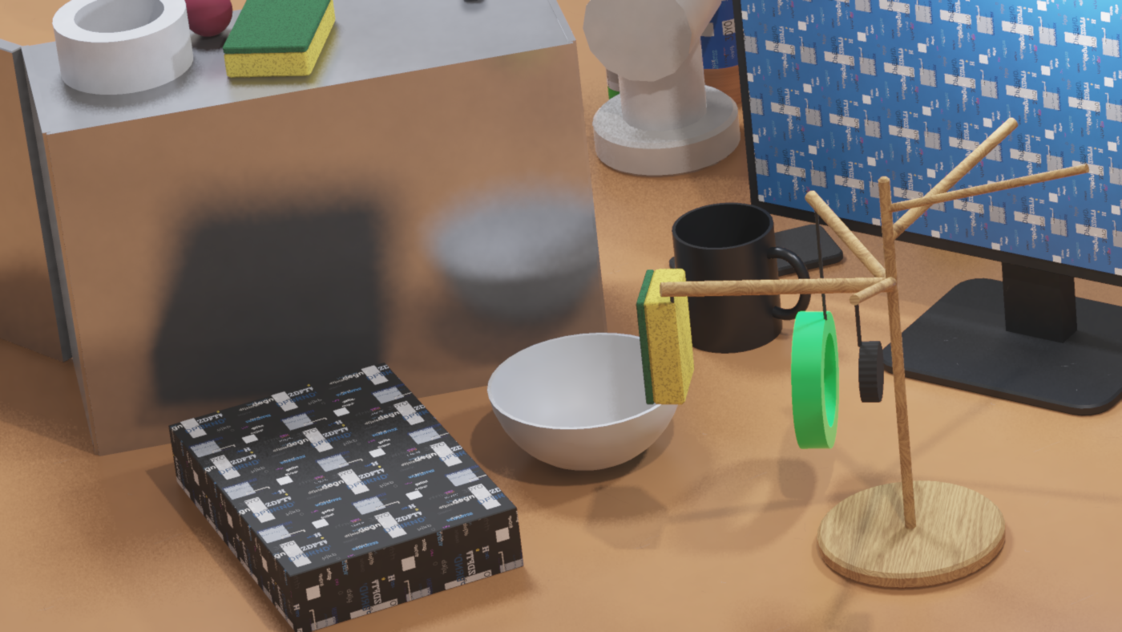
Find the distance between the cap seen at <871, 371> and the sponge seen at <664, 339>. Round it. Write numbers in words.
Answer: Twenty-four centimetres
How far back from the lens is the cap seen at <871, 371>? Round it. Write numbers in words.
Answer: Three hundred sixty-seven centimetres
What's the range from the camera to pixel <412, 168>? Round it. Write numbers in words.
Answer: Four hundred seventeen centimetres
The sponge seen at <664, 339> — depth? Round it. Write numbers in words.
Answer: Three hundred eighty-six centimetres
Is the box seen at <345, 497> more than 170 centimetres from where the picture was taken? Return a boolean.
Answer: True
